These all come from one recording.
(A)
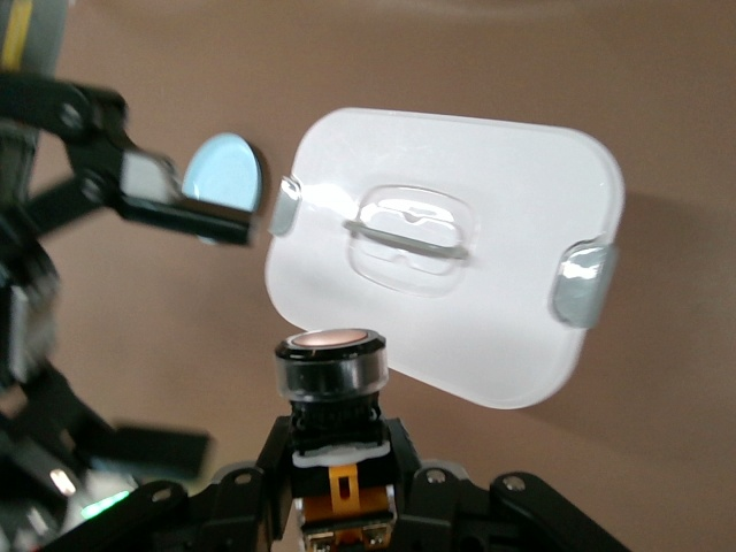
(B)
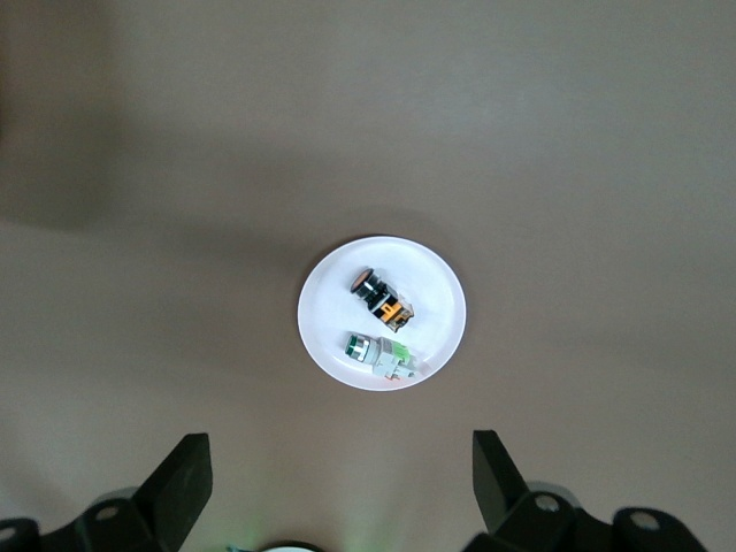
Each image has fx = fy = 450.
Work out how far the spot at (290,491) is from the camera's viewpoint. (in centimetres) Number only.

58.8

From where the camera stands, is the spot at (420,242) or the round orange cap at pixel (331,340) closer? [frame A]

round orange cap at pixel (331,340)

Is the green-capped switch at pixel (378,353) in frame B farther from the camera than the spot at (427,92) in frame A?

No

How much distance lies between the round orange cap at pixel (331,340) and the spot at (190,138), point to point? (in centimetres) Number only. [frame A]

81.5

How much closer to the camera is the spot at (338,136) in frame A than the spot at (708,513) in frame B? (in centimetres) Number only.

13.8

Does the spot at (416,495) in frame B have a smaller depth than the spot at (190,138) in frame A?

Yes

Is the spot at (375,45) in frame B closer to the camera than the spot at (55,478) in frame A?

No

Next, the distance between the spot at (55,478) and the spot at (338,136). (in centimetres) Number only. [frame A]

37.8

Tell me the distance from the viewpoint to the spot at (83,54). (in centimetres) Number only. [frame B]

41.7

